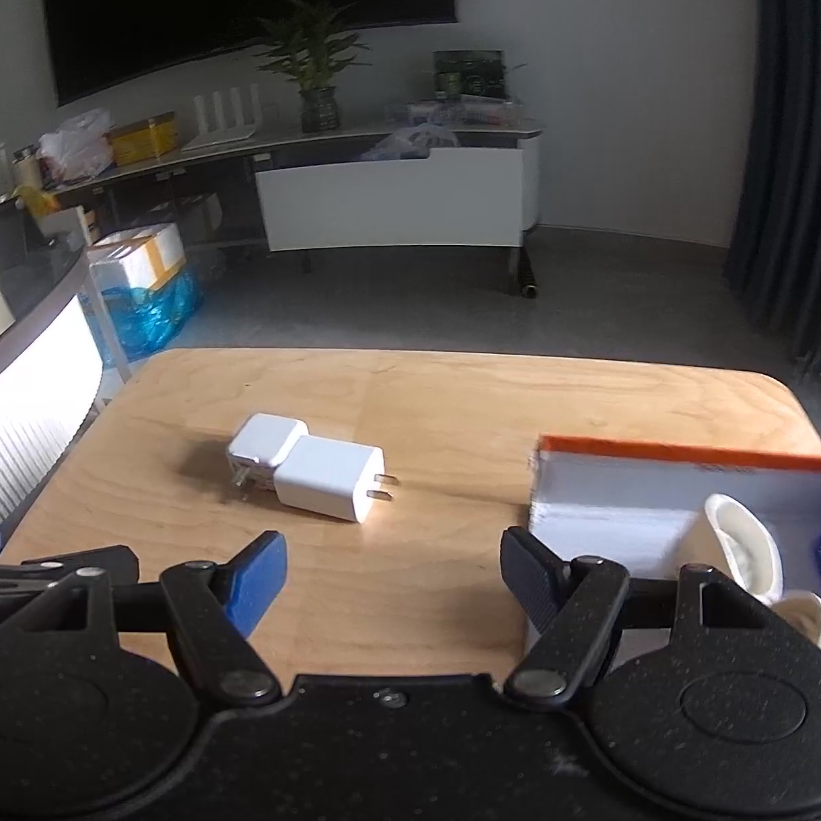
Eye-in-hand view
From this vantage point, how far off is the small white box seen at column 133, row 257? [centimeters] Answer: ~103 centimeters
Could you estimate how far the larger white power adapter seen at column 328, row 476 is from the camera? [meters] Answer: ~0.26 meters
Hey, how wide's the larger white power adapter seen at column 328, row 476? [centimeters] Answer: ~6 centimeters
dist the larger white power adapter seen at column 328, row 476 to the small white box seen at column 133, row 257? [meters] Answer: ~1.06 meters
